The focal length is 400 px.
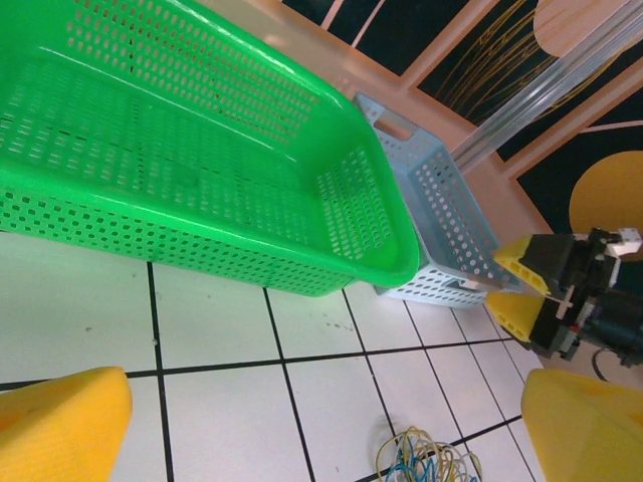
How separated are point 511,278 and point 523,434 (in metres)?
0.192

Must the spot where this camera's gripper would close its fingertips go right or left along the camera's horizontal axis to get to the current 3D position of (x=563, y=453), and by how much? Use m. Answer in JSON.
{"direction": "right", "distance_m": 0.048}

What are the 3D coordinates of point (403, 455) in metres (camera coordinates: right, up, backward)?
(0.073, -0.184, -0.341)

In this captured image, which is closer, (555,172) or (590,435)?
(590,435)

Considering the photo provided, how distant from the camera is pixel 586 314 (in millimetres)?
350

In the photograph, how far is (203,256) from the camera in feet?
0.916

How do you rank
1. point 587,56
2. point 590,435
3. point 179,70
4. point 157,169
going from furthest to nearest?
1. point 587,56
2. point 179,70
3. point 157,169
4. point 590,435

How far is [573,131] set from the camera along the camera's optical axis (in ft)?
2.287

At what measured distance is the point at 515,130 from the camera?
0.764 m

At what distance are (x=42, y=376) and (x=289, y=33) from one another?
1.535 ft

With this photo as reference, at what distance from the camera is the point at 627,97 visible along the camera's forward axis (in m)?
0.642

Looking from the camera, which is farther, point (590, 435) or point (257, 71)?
point (257, 71)

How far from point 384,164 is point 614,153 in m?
0.476

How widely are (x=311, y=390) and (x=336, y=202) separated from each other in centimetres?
20.7

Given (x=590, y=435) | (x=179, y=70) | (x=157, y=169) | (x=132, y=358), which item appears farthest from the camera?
(x=179, y=70)

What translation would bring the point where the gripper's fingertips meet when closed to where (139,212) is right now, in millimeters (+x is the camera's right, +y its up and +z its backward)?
(-94, 50, -109)

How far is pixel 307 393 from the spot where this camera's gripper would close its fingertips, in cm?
24.3

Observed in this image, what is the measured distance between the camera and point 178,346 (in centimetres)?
27.6

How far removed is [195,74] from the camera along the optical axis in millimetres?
397

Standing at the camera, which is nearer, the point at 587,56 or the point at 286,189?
the point at 286,189

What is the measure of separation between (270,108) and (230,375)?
0.293 m

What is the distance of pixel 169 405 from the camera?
0.824ft

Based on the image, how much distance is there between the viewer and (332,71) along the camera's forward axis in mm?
581

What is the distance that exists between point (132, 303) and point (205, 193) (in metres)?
0.132

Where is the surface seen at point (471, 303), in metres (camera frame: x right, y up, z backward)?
(0.209, -0.083, -0.545)

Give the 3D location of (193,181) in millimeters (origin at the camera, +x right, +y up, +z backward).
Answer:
(-117, 58, -368)

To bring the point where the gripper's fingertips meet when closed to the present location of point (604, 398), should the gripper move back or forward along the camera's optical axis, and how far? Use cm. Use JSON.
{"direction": "back", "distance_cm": 1.9}
